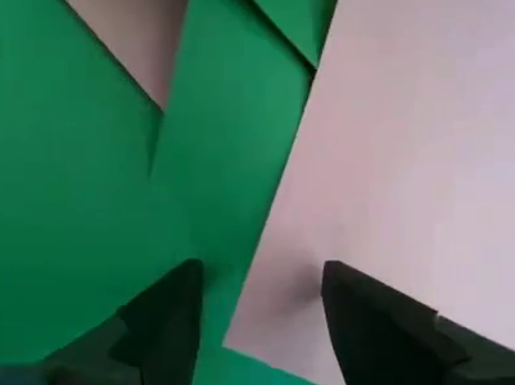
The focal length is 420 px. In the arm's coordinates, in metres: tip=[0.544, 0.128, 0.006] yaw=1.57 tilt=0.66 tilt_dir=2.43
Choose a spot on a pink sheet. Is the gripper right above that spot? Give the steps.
Pink sheet: at (131, 8)
Where the gripper would land: (251, 279)
Error right in the image ≈ -0.037 m
Error up in the image ≈ 0.068 m
Image right, in the arm's axes = (cos(yaw), sin(yaw)) = (cos(1.57), sin(1.57)) = (0.001, 1.000)
Image up, in the arm's axes = (-sin(yaw), cos(yaw)) = (-1.000, 0.001)
Move = error right · image right + error up · image up = -0.037 · (0.001, 1.000) + 0.068 · (-1.000, 0.001) = (-0.068, -0.037) m
Target = tip + move = (0.544, 0.128) + (-0.068, -0.037) = (0.476, 0.091) m
Distance to move = √((-0.068)² + (-0.037)²) = 0.077 m
Lined up (within 0.02 m)? 0.077 ≥ 0.02, so no
